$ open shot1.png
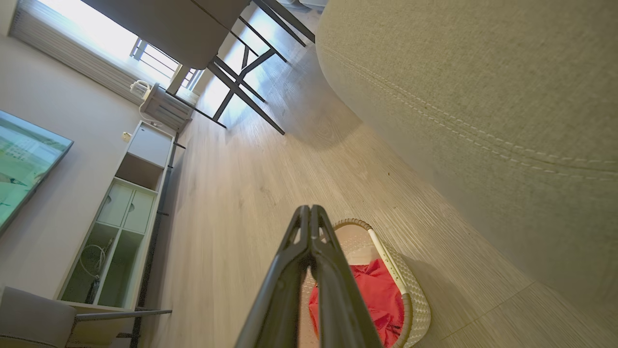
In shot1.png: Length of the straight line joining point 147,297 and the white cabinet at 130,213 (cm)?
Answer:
Measured point to point, point 147,297 and the white cabinet at 130,213 are 61.2 cm apart.
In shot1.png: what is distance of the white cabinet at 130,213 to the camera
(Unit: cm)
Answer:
The range from the camera to the white cabinet at 130,213 is 168.7 cm.
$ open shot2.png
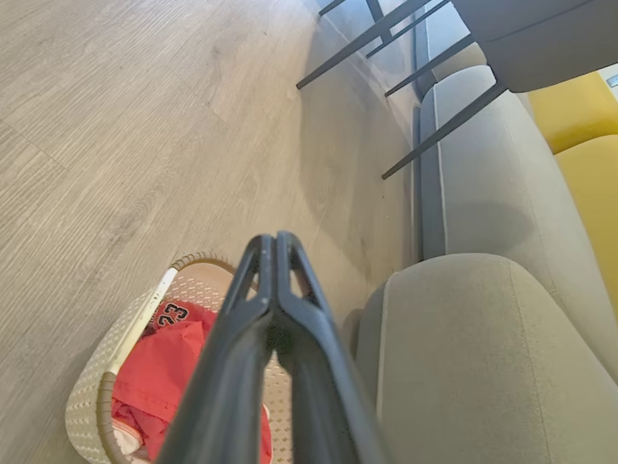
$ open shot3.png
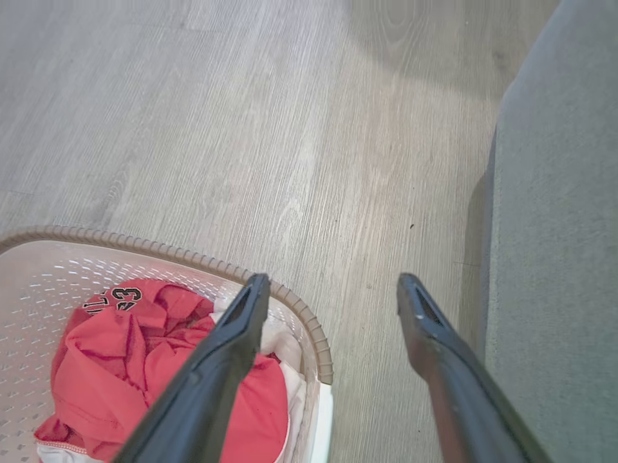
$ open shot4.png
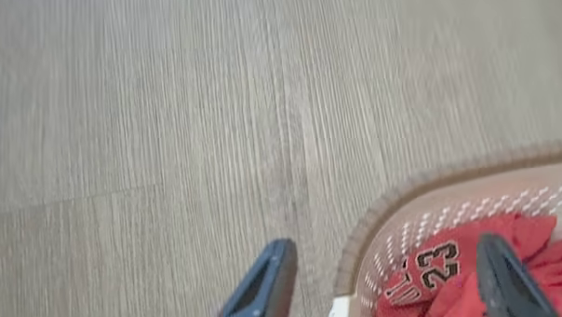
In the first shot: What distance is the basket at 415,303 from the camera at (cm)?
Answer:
In camera coordinates, the basket at 415,303 has a depth of 33.9 cm.
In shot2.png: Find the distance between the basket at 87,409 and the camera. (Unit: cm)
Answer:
The estimated depth of the basket at 87,409 from the camera is 35.1 cm.
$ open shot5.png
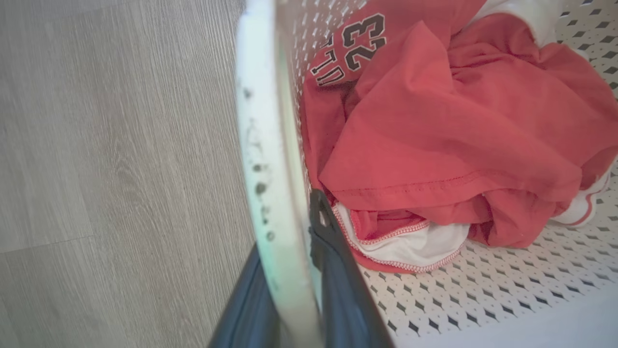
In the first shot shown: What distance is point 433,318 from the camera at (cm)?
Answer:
Point 433,318 sits 41.5 cm from the camera.
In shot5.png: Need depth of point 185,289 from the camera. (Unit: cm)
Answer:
Point 185,289 has a depth from the camera of 35.2 cm.
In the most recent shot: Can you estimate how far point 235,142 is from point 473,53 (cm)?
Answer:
A string stretched from point 473,53 to point 235,142 would measure 28.8 cm.
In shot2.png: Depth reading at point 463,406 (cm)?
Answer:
The image puts point 463,406 at a depth of 58.4 cm.
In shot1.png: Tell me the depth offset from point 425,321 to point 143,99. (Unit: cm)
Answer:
Seen from the camera, point 143,99 lies further off than point 425,321 by about 268.9 cm.
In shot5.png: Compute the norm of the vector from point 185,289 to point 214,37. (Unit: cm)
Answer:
The estimated distance from point 214,37 to point 185,289 is 37.8 cm.
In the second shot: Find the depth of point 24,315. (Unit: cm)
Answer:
Point 24,315 appears at a camera distance of 43.4 cm.
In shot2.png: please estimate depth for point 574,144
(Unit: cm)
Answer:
The distance from the camera to point 574,144 is 196.3 cm.
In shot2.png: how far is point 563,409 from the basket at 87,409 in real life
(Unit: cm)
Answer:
The real-world distance between the basket at 87,409 and point 563,409 is approximately 56.0 cm.
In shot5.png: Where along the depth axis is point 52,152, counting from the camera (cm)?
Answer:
The z-distance from the camera to point 52,152 is 32.5 cm.
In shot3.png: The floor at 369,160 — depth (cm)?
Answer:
From the lens, the floor at 369,160 is about 42.0 cm away.
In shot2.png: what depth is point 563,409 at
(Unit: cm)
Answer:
Measured from the camera, point 563,409 is 56.1 cm away.
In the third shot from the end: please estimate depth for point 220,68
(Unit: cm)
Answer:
The image puts point 220,68 at a depth of 48.8 cm.
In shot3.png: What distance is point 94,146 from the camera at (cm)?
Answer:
The image puts point 94,146 at a depth of 45.9 cm.
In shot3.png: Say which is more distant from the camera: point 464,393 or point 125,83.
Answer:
As for point 464,393 and point 125,83, the farther away is point 125,83.
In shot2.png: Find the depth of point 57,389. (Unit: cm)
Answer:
Point 57,389 sits 43.5 cm from the camera.
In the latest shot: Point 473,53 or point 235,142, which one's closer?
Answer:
Between point 235,142 and point 473,53, the one closer to the camera is point 473,53.
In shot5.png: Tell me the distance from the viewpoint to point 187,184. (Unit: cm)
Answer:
Looking through the camera, point 187,184 is about 33.8 cm away.
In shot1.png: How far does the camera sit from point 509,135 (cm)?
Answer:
Relative to the camera, point 509,135 sits at a depth of 16.2 cm.
